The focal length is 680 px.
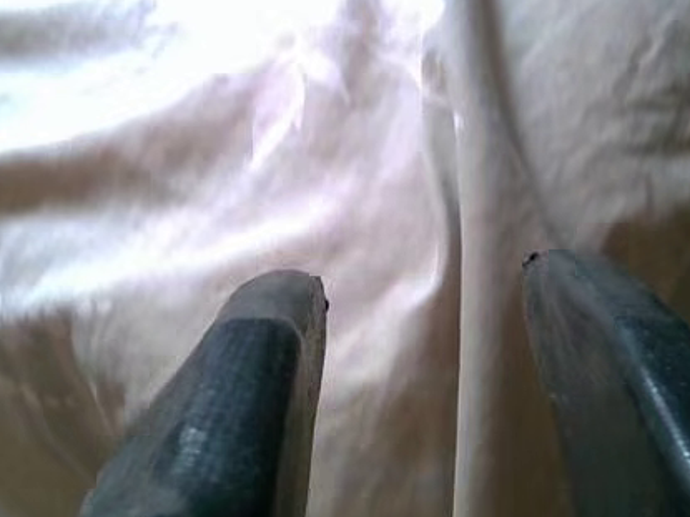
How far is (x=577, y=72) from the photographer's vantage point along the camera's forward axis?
0.627ft

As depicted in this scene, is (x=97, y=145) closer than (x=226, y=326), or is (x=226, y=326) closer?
(x=226, y=326)

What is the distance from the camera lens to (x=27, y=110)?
243 mm

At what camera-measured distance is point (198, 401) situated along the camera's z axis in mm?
65

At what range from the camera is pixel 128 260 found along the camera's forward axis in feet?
0.67

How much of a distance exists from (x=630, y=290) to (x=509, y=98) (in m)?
0.12

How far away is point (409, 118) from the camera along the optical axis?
188mm

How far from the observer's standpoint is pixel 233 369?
0.225 feet

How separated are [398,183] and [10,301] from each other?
13.5 centimetres

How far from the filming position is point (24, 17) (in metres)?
0.27

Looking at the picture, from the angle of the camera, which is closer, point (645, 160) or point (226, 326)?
point (226, 326)

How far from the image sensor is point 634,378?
2.48 inches

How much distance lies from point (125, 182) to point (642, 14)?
16.9cm

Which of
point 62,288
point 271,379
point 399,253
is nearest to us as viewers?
point 271,379

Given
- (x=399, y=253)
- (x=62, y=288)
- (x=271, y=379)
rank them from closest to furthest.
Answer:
1. (x=271, y=379)
2. (x=399, y=253)
3. (x=62, y=288)

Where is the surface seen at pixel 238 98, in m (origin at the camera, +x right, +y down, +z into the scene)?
(-0.033, -0.050, 0.210)

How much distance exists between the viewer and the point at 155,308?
0.20 m

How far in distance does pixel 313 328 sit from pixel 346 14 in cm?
15.6

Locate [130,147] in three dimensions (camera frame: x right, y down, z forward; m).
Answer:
(-0.068, -0.036, 0.218)

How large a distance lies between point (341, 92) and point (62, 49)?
119mm

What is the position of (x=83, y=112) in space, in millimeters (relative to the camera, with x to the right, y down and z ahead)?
(-88, -49, 232)

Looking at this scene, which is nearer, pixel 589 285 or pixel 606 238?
pixel 589 285

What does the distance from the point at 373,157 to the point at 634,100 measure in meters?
0.08
